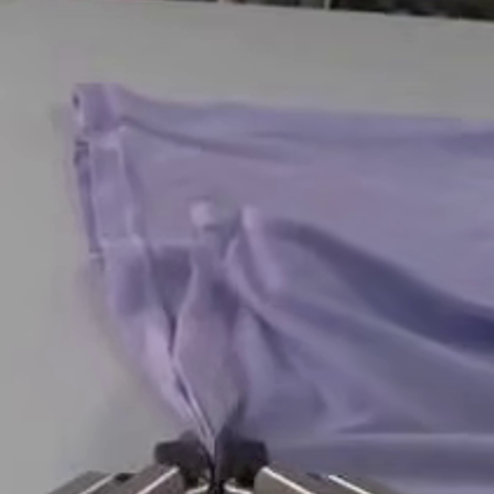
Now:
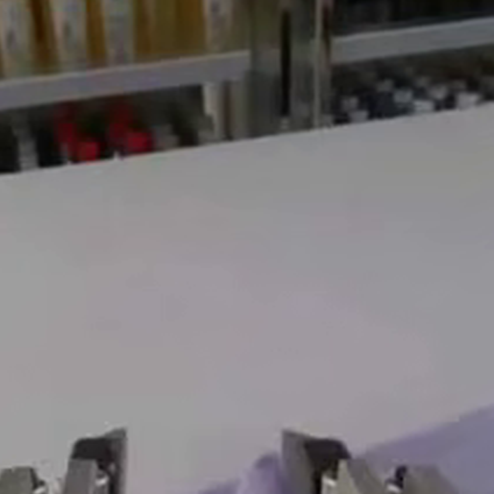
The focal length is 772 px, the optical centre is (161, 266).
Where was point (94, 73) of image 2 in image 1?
out of view
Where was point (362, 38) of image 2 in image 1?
out of view
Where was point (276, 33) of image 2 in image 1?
out of view
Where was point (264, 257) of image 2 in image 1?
[216, 102]
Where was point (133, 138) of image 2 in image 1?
hidden
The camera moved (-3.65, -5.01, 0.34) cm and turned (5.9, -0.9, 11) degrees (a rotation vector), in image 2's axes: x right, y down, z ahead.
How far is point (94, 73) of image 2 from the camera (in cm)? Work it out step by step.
In image 1: out of view, so can't triangulate
Depth by eye ≈ 106.9 cm
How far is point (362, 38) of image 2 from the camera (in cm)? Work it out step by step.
In image 1: out of view, so can't triangulate
Depth by eye ≈ 114.0 cm
